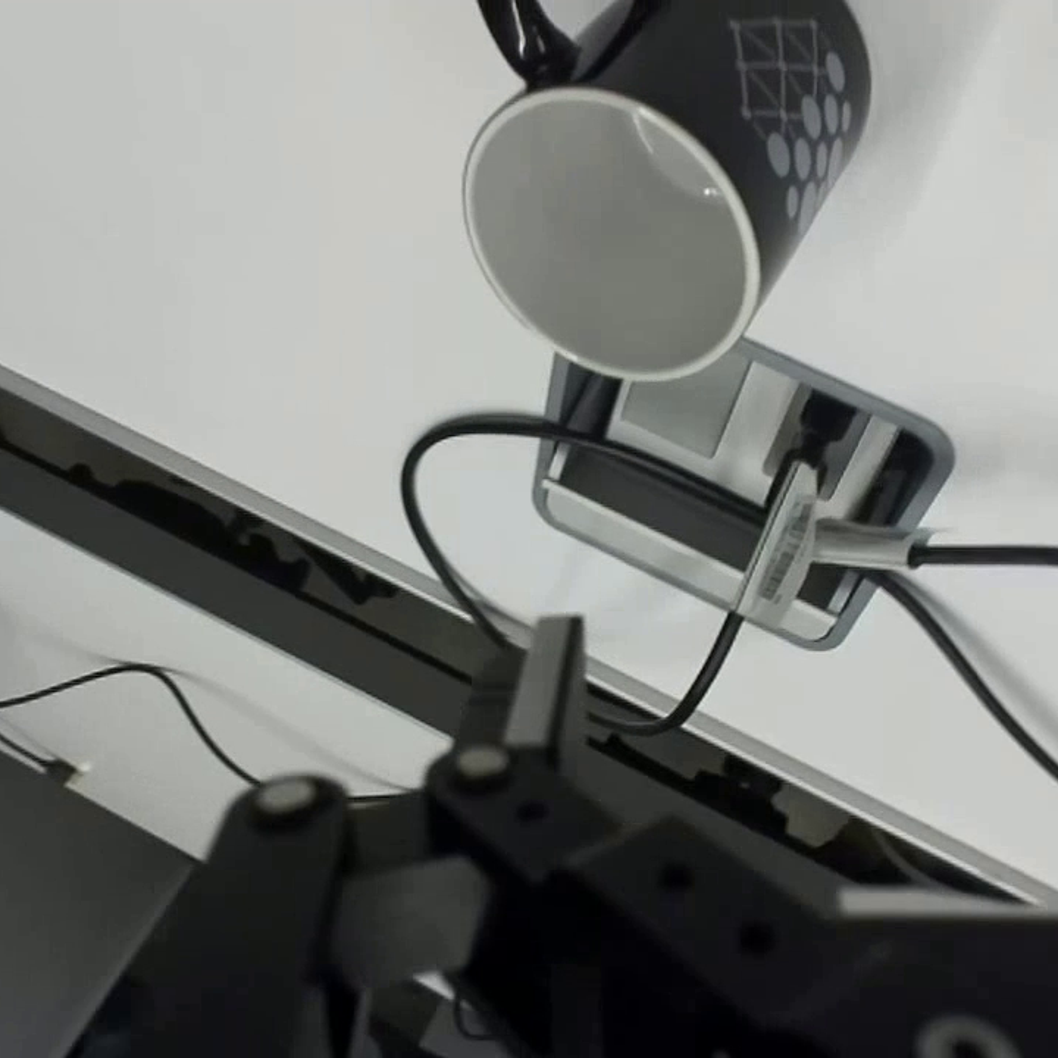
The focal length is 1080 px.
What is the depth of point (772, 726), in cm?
57.5
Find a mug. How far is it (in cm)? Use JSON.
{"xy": [654, 166], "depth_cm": 34.2}
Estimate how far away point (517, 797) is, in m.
0.109
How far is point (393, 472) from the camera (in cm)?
55.6
